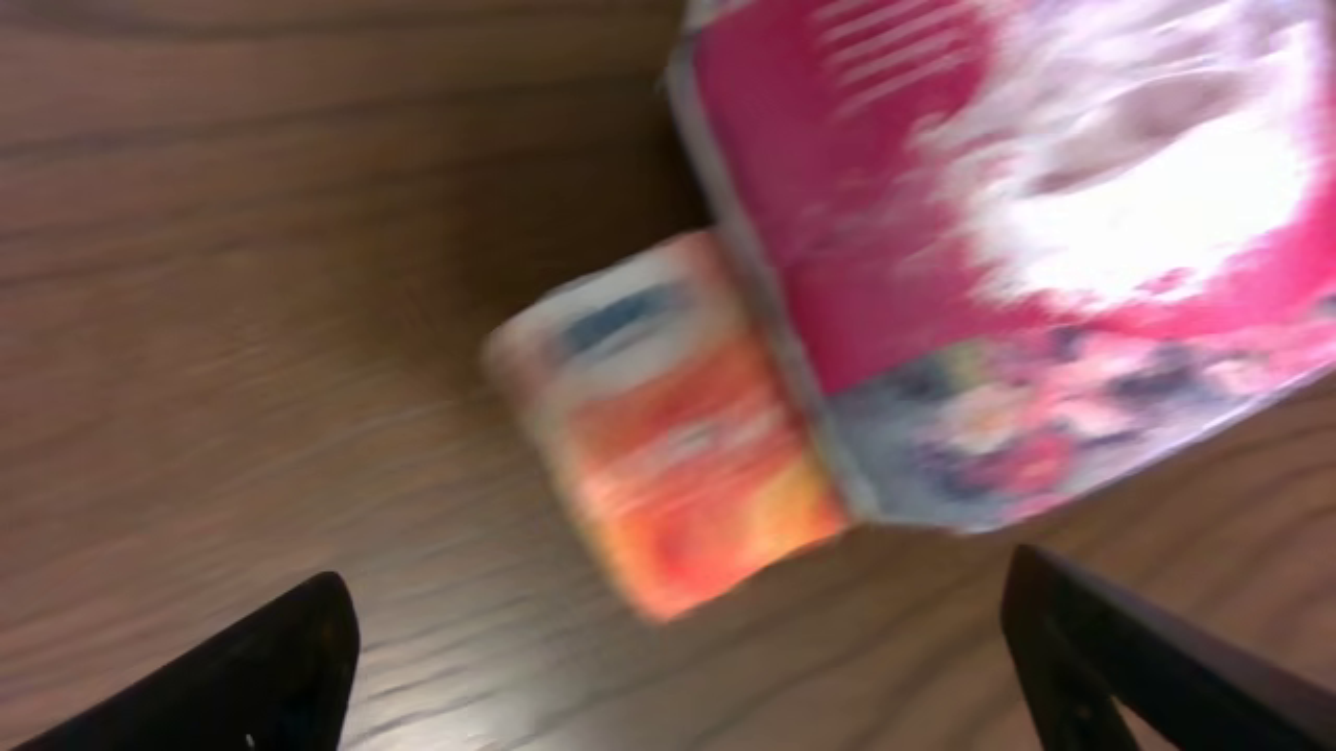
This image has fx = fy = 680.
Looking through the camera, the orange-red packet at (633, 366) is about 13.7 centimetres away.
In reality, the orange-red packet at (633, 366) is 4.9 centimetres wide.
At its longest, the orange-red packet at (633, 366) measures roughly 7.1 centimetres.
